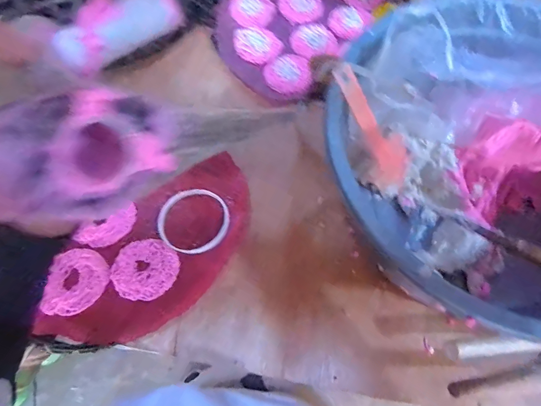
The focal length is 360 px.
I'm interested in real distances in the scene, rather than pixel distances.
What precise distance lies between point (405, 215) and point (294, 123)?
219 millimetres

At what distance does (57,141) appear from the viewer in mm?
180

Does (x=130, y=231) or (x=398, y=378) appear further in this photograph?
(x=130, y=231)

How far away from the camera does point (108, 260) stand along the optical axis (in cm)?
47.5

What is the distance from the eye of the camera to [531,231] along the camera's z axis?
0.504 m

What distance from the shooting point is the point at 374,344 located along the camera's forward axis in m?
0.437

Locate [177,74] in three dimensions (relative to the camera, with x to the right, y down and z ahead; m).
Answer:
(-0.144, -0.202, 0.568)

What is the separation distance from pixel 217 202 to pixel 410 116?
0.277 metres

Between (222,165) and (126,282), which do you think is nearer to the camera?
(126,282)

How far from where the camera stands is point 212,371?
429mm

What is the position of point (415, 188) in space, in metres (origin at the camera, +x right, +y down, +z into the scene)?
(0.212, -0.021, 0.508)

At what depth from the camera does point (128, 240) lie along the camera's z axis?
0.487m

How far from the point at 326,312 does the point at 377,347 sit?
0.074 m

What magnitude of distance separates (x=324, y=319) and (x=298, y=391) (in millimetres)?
87

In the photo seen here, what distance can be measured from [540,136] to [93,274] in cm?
49.9

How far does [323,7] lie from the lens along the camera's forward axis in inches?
25.05

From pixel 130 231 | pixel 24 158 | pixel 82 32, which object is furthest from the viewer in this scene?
pixel 130 231

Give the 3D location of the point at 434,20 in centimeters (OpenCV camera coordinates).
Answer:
(21.3, -23.6, 44.2)

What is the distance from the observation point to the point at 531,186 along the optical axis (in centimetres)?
50.2

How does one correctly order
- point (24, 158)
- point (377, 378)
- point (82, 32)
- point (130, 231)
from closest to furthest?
point (24, 158)
point (82, 32)
point (377, 378)
point (130, 231)

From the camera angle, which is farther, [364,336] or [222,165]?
[222,165]

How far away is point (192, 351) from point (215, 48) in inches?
18.34

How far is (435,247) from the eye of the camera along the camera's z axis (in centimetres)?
47.5
